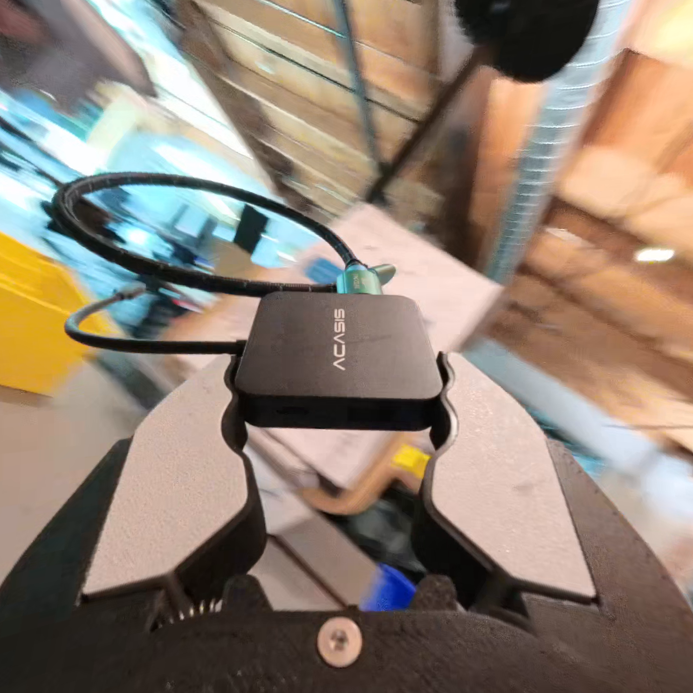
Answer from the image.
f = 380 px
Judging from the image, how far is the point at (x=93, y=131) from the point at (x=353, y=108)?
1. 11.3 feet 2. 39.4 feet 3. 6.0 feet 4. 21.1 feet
1.
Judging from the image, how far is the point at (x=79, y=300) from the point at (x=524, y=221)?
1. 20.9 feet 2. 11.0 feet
2.
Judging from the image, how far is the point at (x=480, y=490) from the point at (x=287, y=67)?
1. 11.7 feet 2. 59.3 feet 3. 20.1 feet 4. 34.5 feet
3.
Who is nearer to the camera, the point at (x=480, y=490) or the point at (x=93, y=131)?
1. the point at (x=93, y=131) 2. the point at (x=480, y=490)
2.
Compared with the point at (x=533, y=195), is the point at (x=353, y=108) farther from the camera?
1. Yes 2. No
1.
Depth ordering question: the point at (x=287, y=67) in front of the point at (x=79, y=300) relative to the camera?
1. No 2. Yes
1.
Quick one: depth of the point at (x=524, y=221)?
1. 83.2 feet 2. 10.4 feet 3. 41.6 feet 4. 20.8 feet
2.
